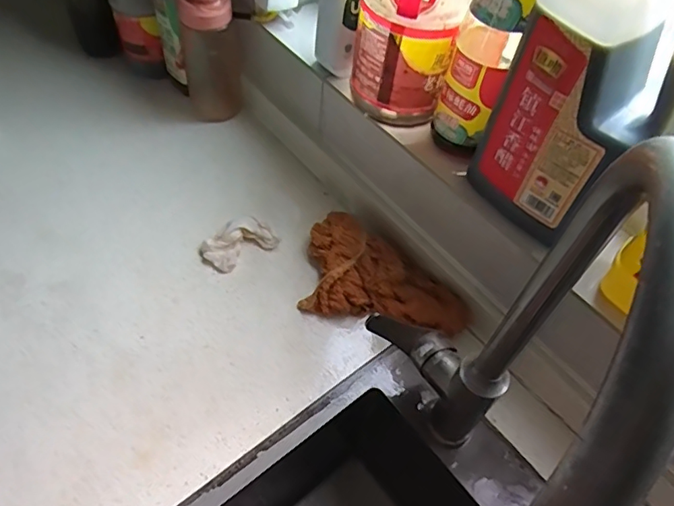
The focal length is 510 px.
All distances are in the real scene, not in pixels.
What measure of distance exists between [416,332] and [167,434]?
26.1 centimetres

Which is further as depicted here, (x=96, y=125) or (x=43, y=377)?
(x=96, y=125)

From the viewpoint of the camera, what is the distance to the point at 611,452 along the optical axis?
142 millimetres

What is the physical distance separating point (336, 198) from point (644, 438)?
1.900 ft

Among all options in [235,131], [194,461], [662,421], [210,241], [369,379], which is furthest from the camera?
[235,131]

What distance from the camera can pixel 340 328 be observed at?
1.898 feet

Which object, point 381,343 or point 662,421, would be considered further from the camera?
point 381,343

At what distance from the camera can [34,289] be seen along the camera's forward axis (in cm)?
58.7

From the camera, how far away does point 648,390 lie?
13.9 centimetres

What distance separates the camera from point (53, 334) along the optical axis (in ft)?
1.828

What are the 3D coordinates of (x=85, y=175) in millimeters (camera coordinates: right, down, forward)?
(-341, -105, 696)

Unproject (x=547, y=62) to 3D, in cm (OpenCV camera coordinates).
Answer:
(16.0, -14.5, 39.1)

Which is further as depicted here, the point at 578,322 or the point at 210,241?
the point at 210,241

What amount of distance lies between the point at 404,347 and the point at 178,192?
382mm

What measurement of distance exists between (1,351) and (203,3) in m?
0.456

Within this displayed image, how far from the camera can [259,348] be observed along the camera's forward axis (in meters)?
0.558

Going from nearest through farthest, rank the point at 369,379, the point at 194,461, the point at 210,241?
the point at 194,461 → the point at 369,379 → the point at 210,241

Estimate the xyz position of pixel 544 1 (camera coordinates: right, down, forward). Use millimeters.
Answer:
(152, -185, 377)

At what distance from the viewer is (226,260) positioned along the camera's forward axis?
608mm

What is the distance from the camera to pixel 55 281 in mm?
591

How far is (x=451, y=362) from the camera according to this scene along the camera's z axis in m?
0.464

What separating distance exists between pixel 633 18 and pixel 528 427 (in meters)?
0.385

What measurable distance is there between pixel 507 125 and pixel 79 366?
0.485 m
